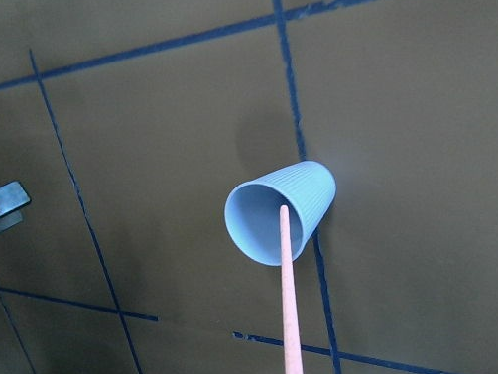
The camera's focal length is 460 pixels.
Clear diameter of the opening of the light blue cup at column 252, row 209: 7.6 cm
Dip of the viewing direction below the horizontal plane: 52°
